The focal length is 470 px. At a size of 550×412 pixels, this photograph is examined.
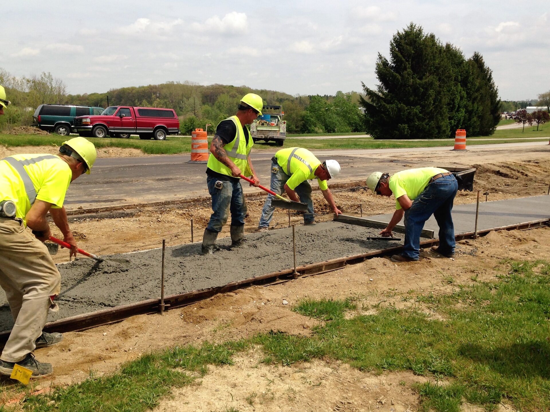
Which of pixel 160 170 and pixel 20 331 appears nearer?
pixel 20 331

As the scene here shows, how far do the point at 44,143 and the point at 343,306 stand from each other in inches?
676

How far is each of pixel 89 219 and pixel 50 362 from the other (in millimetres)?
5238

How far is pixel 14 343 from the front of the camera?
3.17 meters

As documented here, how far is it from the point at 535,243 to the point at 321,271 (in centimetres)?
368

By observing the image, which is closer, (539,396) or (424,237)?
(539,396)

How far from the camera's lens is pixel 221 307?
451cm

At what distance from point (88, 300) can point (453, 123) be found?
40.7 m

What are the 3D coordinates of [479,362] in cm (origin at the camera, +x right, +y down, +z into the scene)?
(151, 116, 346)

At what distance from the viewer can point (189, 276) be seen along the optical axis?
509 cm

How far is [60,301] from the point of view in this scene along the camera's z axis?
4.33 m

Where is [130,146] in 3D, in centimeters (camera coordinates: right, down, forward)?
(-613, -252, 1978)

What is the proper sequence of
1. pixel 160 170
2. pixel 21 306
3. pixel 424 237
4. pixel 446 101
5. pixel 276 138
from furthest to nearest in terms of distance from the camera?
pixel 446 101, pixel 276 138, pixel 160 170, pixel 424 237, pixel 21 306

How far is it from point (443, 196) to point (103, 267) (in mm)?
4177

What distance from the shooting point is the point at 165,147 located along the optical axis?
65.1 ft

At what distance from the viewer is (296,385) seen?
318 centimetres

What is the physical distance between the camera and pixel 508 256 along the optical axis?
6.34 meters

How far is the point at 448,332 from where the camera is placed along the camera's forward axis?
3941 millimetres

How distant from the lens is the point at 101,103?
258 feet

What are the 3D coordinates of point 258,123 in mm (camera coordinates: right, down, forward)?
(-926, -4644, 26250)

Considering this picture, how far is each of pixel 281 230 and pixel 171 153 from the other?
43.5 ft

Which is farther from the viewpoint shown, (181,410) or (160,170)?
(160,170)

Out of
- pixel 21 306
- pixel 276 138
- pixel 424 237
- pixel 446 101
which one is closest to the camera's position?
pixel 21 306
